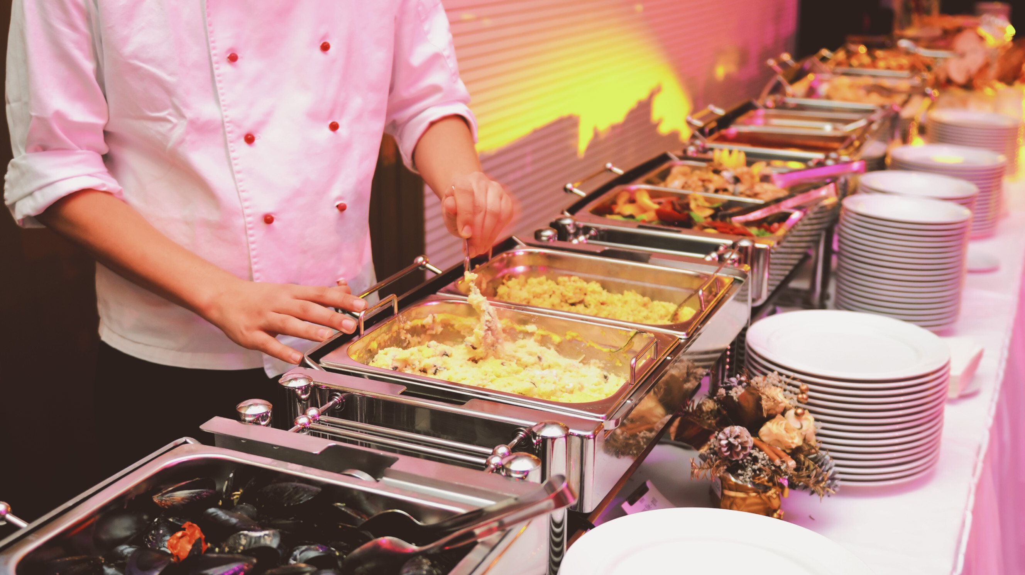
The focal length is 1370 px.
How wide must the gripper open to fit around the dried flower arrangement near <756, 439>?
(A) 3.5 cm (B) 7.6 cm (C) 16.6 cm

(C) 16.6 cm

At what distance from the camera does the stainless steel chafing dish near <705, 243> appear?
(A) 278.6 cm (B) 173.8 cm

(B) 173.8 cm

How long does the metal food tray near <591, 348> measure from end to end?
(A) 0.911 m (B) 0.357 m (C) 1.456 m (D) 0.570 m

(B) 0.357 m

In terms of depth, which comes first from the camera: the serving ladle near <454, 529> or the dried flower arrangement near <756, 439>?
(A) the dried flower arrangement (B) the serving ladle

(B) the serving ladle

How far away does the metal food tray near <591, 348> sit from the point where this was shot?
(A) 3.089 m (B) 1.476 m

(B) 1.476 m

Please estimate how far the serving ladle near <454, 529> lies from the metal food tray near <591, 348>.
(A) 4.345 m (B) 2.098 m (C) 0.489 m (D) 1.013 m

(C) 0.489 m

